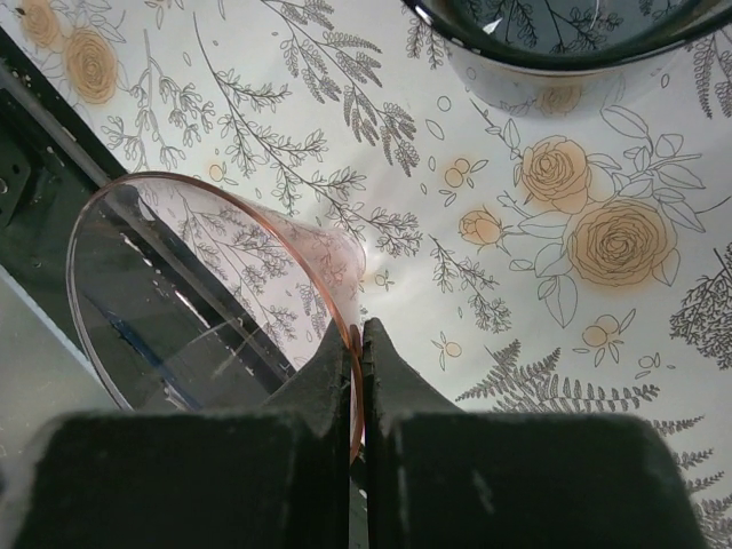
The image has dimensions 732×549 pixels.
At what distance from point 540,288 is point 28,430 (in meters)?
0.45

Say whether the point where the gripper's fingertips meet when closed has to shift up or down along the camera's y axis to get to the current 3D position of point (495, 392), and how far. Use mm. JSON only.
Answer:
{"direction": "down", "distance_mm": 43}

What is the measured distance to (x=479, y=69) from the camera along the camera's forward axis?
185mm

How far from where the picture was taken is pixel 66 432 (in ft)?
0.11

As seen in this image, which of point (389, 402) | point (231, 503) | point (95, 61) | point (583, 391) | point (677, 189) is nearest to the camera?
point (231, 503)

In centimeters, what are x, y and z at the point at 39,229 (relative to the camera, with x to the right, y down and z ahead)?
(-22.3, -3.2, 30.5)

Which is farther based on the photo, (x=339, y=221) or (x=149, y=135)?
(x=149, y=135)

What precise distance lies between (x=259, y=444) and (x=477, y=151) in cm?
18.6

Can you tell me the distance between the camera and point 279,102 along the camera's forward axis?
22.0 centimetres

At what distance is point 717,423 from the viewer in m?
0.20

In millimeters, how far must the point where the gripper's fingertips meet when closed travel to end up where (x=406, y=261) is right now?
83

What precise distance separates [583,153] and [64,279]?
1.086 feet

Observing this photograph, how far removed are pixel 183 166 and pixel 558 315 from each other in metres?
0.21

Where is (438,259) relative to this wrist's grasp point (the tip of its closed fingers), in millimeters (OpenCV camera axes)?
(38, -26, 69)

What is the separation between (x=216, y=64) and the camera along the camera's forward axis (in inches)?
8.87

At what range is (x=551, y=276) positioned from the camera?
20.3 cm

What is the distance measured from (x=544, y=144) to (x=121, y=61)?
0.740 ft

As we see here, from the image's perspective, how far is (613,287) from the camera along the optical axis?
195 mm

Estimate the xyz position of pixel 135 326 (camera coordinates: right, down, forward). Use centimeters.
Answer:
(-8.9, 2.0, 17.4)

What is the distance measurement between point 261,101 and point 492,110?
11.3cm

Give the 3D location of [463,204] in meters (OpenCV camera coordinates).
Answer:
(0.046, -0.033, 0.206)

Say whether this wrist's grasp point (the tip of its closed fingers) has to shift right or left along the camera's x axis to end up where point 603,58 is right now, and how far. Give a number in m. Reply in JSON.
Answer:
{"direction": "right", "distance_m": 0.050}

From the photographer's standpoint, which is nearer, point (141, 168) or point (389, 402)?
point (389, 402)

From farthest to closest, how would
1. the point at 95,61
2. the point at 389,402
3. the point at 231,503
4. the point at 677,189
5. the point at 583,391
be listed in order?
the point at 95,61 → the point at 583,391 → the point at 677,189 → the point at 389,402 → the point at 231,503

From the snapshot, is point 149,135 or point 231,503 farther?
point 149,135

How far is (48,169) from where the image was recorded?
0.29 metres

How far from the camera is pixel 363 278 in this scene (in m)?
0.24
